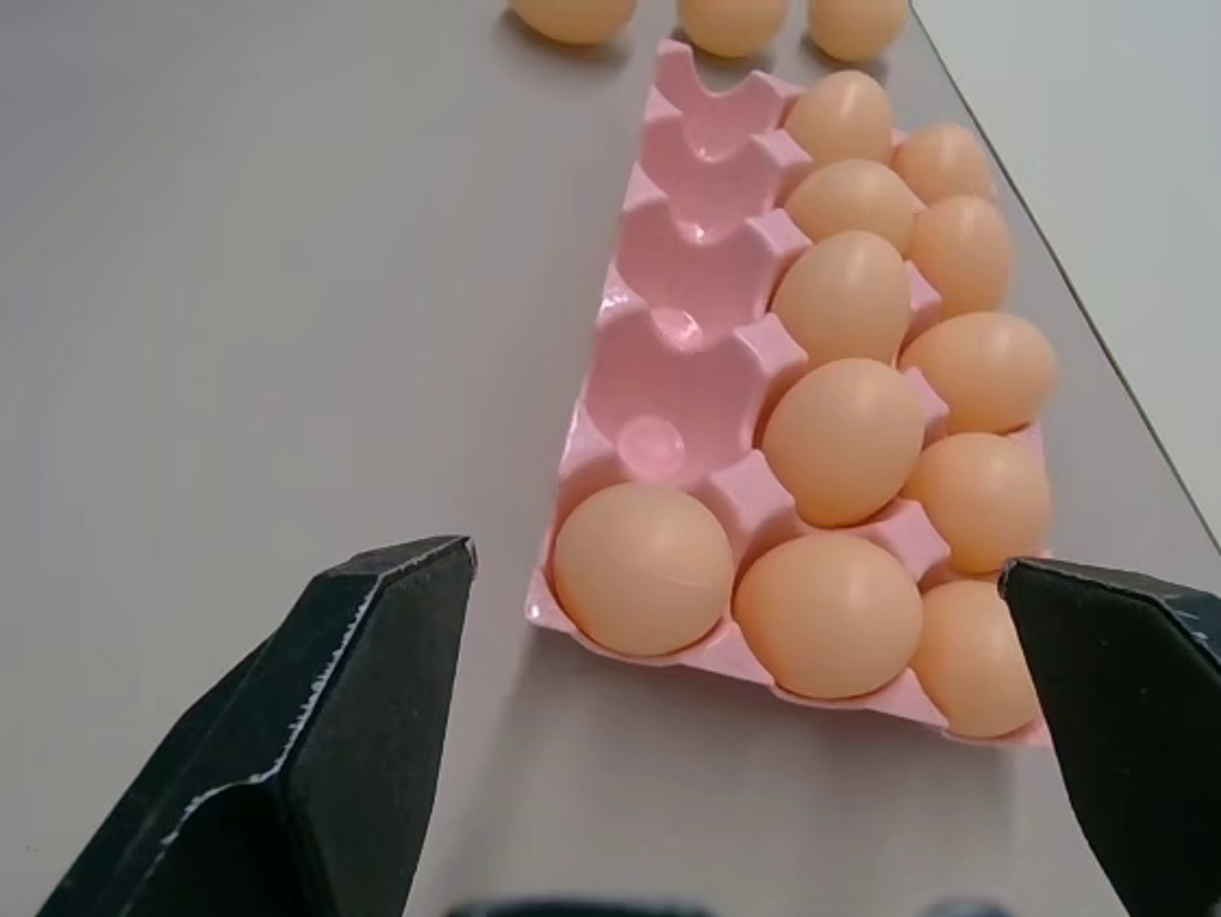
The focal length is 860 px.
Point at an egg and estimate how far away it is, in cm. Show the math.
Pixel: (828, 607)
Edge pixels: (755, 653), (911, 576)
Apparent size = sqrt((911 - 755)^2 + (653 - 576)^2) = 174 px
Actual size: about 4.0 cm
Depth = focal length * actual size / apparent size = 860 * 4.0 / 174 = 19.8 cm
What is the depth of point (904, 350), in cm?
26.9
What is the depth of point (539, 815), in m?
0.18
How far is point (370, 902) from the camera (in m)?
0.07
